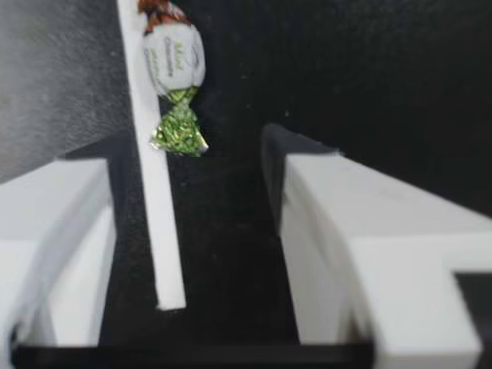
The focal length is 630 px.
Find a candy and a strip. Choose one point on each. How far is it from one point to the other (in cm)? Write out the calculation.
Candy: at (172, 58), depth ≈ 20.6 cm
Strip: at (148, 162), depth ≈ 22.3 cm
Difference in the image plane ≈ 3.6 cm
Depth difference = 22.3 - 20.6 = 1.7 cm
Total distance = √(difference in the image plane² + depth difference²) = √(3.6² + 1.7²) = 4.0 cm
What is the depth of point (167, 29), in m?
0.206
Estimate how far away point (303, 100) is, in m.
0.220
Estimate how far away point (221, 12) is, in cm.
22.2
